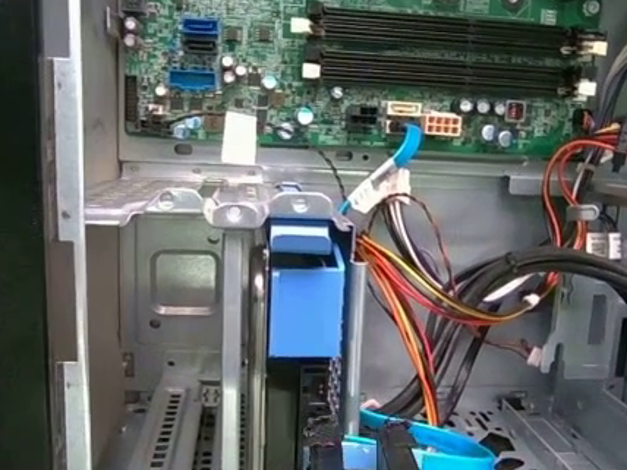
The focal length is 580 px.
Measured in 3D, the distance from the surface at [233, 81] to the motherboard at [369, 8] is 0.08 metres.
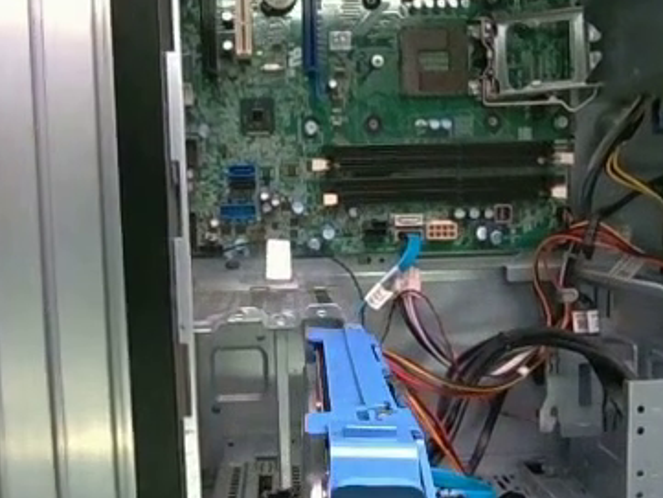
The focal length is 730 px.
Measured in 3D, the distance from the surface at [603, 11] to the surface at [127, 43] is 0.29 metres.
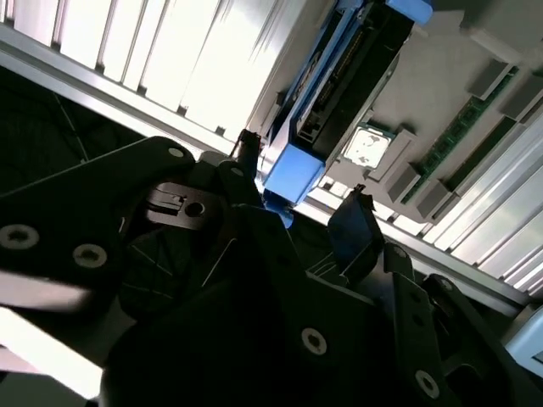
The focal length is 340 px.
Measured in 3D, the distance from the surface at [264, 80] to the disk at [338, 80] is 0.16 metres.
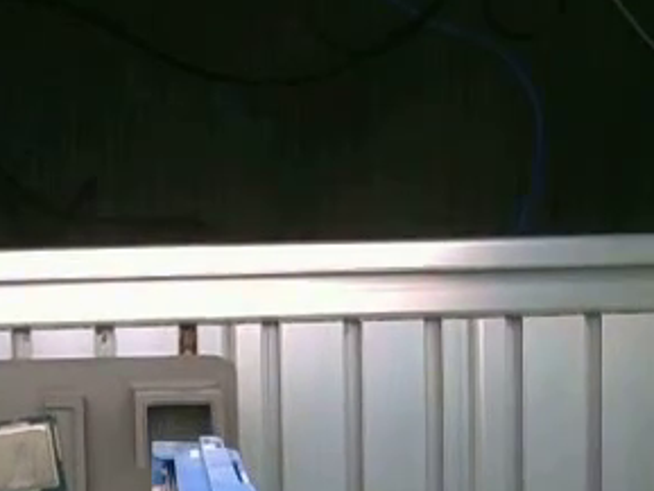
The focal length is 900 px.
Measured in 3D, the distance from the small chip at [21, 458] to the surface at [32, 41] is 0.97 metres.
